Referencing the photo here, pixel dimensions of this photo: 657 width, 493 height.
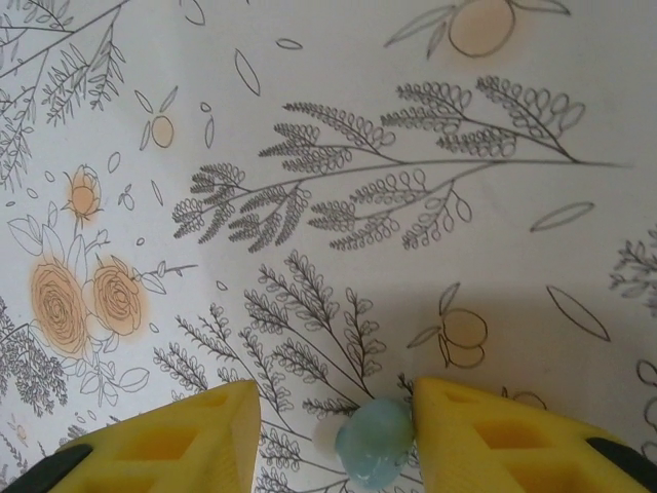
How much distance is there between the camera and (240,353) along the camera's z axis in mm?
119

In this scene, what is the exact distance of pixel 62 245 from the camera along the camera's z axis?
155 mm

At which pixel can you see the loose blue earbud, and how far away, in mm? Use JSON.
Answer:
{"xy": [376, 440], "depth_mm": 92}

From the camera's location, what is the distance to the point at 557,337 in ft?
0.256

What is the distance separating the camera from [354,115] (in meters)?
0.089

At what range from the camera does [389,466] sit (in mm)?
92

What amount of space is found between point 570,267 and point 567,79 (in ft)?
0.111

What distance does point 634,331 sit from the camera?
0.072 metres

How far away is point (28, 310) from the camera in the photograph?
177 millimetres

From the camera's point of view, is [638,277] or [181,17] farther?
[181,17]

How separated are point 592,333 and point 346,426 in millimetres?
59

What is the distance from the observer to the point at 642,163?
0.067 m

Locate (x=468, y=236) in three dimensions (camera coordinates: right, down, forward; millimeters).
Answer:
(28, -2, 83)

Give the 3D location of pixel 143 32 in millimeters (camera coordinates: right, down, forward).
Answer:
(-55, -62, 115)

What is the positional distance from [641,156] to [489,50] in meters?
0.032

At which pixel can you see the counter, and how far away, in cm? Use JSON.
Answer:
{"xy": [308, 103], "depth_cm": 9.4}

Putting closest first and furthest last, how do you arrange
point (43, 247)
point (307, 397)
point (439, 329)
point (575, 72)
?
point (575, 72)
point (439, 329)
point (307, 397)
point (43, 247)

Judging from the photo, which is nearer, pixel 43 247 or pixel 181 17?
pixel 181 17

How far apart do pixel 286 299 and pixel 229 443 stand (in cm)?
4.4
